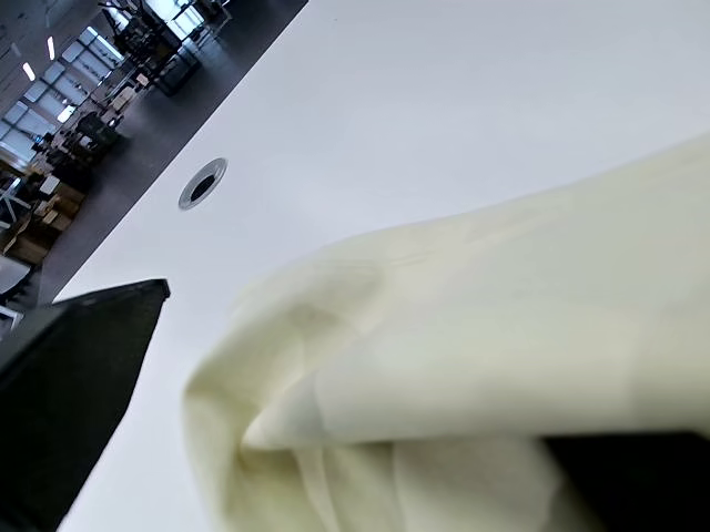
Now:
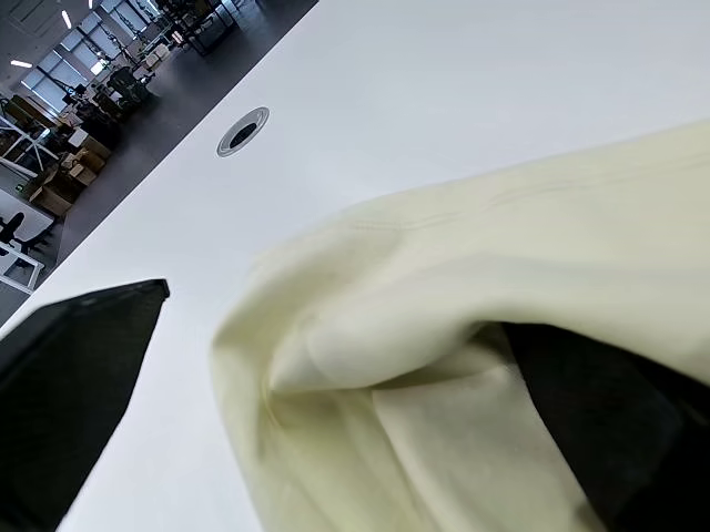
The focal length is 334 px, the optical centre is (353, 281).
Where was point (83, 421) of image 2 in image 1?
on the gripper
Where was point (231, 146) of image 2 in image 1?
[192, 199]
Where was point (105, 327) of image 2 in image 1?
on the gripper
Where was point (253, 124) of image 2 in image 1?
[212, 176]
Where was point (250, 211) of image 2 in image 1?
[211, 268]
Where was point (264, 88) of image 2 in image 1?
[222, 136]
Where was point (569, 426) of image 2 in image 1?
on the gripper
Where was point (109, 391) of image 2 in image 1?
on the gripper
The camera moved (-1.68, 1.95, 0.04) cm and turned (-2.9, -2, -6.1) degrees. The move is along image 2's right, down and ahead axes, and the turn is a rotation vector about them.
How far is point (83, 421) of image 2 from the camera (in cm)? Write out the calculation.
Match in image 1: it moves with the camera, so can't triangulate
Estimated depth ≈ 6.1 cm
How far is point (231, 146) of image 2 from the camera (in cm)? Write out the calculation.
Match in image 1: (192, 199)
Lens distortion: small
With the camera's turn undone = (192, 199) rotated by (2.9, 2, 6.1) degrees = (214, 166)
Disparity in y = 166 - 146 = 20 px
Pixels from centre = 166 - 281 = -115 px
Depth = (focal length · move down - pixels from centre · move ahead) / disparity = (334 · 1.95 - (-115) · 0.04) / 20 = (651.3 - (-4.6)) / 20 = 655.9 / 20 = 32.8 cm
